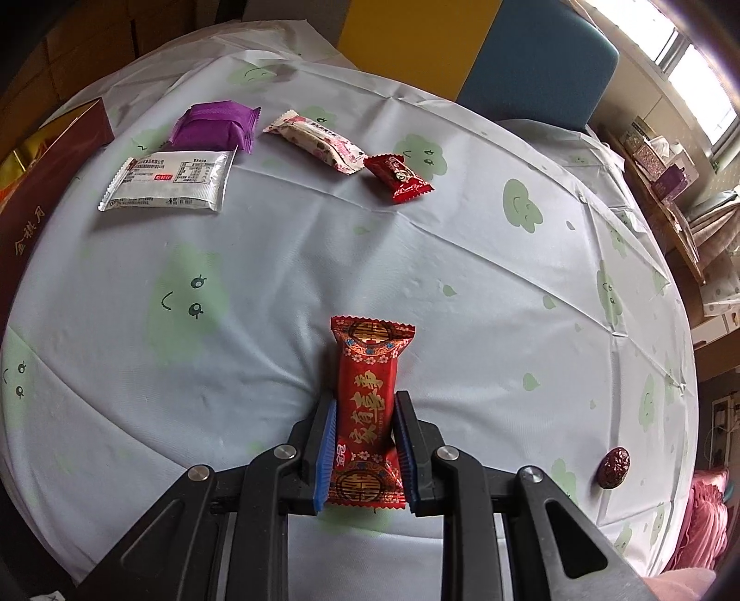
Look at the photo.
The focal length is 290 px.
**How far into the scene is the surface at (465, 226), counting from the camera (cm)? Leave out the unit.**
17.5

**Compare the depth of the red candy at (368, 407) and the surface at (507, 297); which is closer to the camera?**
red candy at (368, 407)

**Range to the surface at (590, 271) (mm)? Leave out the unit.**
197

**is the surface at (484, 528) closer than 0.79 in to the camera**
No

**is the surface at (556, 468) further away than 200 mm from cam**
No

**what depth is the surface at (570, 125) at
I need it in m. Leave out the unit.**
0.494

